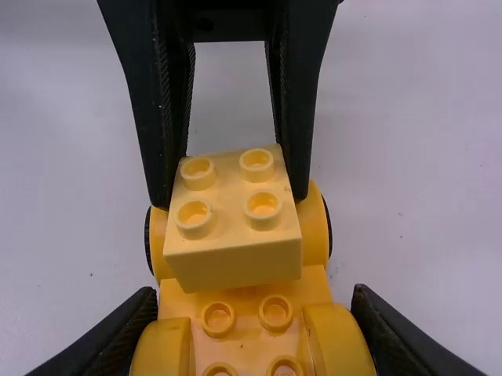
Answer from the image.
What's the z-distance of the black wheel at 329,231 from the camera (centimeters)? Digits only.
10.5
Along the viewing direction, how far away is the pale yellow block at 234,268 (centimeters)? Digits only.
7.9
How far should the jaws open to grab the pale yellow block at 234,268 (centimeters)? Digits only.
3.3
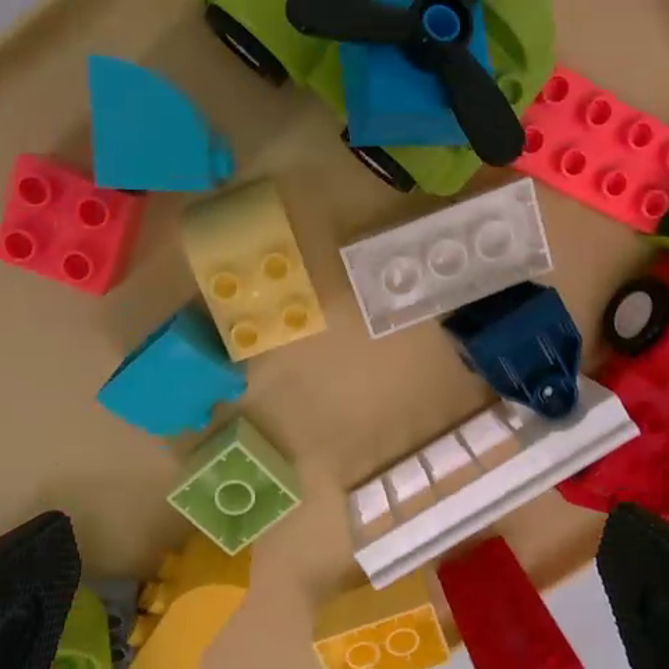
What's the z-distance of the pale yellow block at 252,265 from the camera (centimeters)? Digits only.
16.8
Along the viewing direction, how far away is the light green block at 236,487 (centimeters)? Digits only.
18.9
